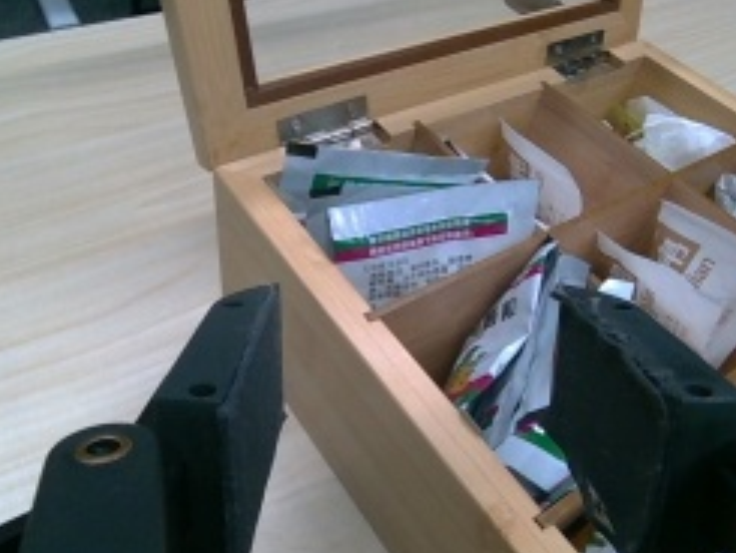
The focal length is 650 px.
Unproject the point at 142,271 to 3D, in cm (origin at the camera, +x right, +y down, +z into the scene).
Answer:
(-9.8, -0.2, 28.3)

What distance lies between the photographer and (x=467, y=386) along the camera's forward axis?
0.178 m

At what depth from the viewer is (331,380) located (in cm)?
19.9

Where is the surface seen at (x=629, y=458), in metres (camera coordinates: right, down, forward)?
(0.032, 0.022, 0.079)

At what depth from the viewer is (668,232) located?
0.240 meters

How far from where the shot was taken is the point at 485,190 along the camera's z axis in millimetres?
209

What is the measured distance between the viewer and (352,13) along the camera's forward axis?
254mm

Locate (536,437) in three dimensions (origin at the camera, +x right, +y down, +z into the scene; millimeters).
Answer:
(46, 44, 177)

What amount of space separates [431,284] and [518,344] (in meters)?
0.031

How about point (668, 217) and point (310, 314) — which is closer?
point (310, 314)

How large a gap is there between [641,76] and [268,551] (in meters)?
0.268

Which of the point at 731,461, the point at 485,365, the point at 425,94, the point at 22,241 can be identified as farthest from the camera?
the point at 22,241

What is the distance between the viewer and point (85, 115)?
35.4cm

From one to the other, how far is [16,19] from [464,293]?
1.787 metres

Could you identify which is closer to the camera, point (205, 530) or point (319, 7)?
point (205, 530)

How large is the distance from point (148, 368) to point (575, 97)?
21.8 centimetres

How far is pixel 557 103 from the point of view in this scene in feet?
0.912

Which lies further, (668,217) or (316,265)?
(668,217)

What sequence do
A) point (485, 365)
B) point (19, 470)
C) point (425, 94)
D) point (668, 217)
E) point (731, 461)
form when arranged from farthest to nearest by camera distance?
point (425, 94)
point (668, 217)
point (19, 470)
point (485, 365)
point (731, 461)

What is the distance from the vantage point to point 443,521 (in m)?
0.168

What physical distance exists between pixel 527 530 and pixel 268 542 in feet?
0.324

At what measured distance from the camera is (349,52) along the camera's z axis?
249 millimetres

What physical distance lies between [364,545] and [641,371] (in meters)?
0.159
